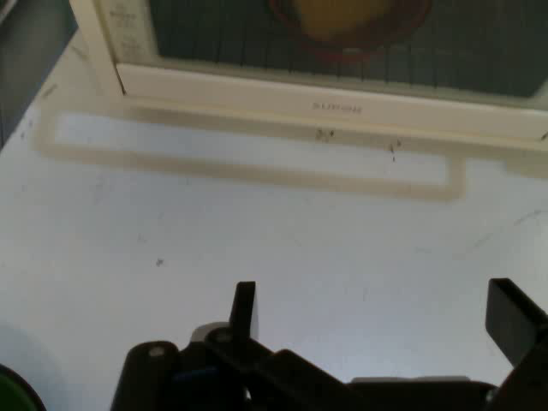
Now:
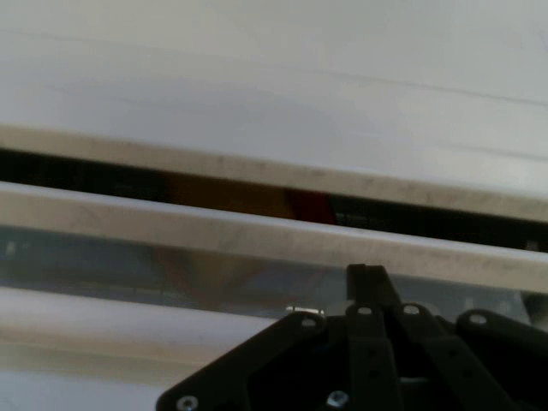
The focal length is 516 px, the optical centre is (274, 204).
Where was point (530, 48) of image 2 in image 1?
out of view
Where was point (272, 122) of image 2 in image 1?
out of view
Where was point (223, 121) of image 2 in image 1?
out of view
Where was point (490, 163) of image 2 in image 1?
out of view
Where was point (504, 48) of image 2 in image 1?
out of view
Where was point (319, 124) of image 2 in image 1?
out of view
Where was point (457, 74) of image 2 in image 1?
out of view
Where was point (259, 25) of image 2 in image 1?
out of view
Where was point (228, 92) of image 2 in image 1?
out of view
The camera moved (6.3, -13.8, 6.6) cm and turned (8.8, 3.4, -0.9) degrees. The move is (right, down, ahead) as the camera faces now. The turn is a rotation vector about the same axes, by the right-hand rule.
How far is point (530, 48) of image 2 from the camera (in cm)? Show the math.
In image 1: out of view, so can't triangulate
Depth ≈ 28.4 cm
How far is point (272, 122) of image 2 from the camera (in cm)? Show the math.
In image 1: out of view, so can't triangulate
Depth ≈ 23.3 cm
